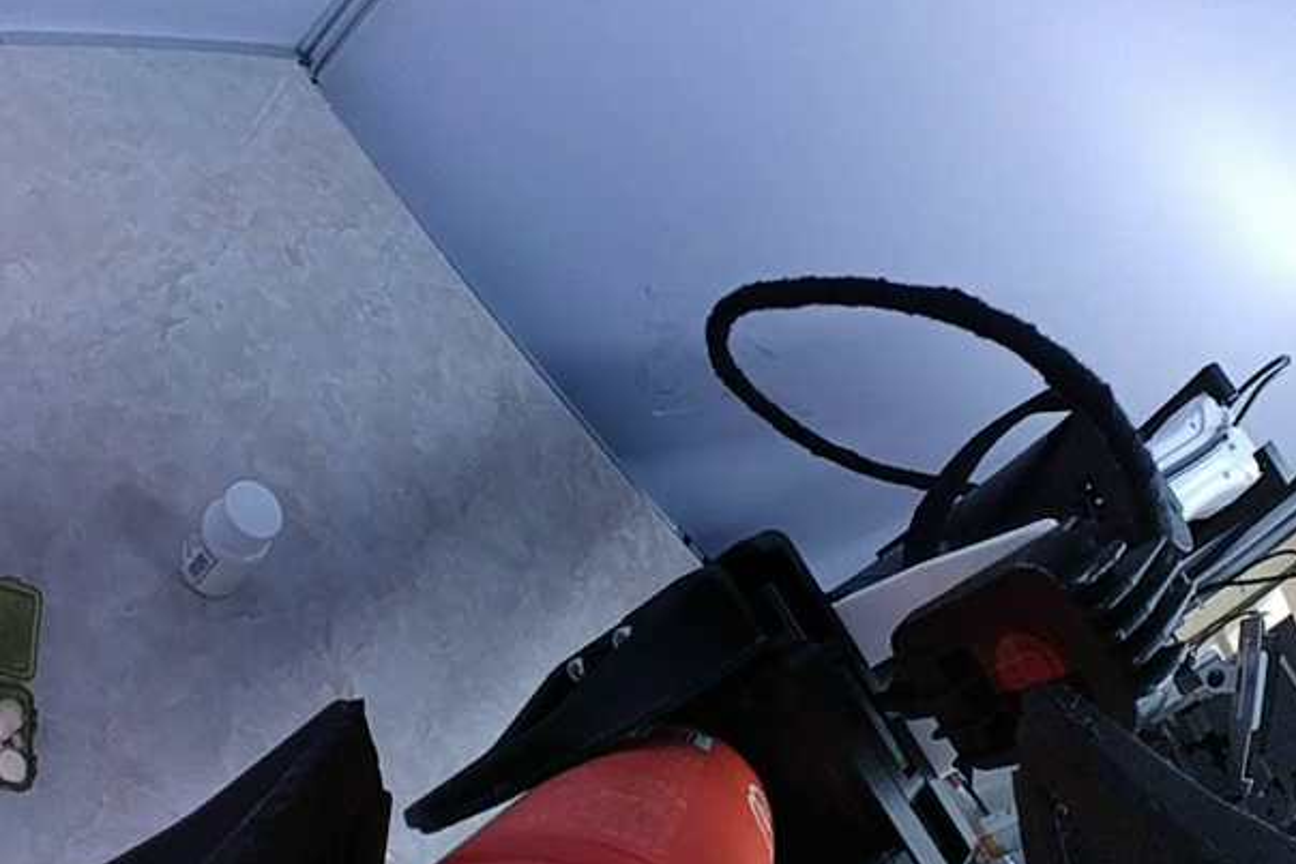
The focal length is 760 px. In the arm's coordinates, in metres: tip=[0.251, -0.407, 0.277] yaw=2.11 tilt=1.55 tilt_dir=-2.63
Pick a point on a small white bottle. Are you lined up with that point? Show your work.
Small white bottle: at (241, 524)
Where the gripper would land, going straight down: (609, 788)
Offset right in the picture ≈ -0.061 m
Offset up in the picture ≈ 0.155 m
Picture right, in the arm's axes = (cos(yaw), sin(yaw)) = (cos(2.11), sin(2.11)) = (-0.513, 0.858)
Picture up, in the arm's axes = (-sin(yaw), cos(yaw)) = (-0.858, -0.513)
Move = offset right × picture right + offset up × picture up = -0.061 × (-0.513, 0.858) + 0.155 × (-0.858, -0.513) = (-0.102, -0.132) m
Target = tip + move = (0.251, -0.407) + (-0.102, -0.132) = (0.149, -0.539) m
Distance to move = √((-0.102)² + (-0.132)²) = 0.167 m
Lined up (within 0.02 m)? 0.167 ≥ 0.02, so no
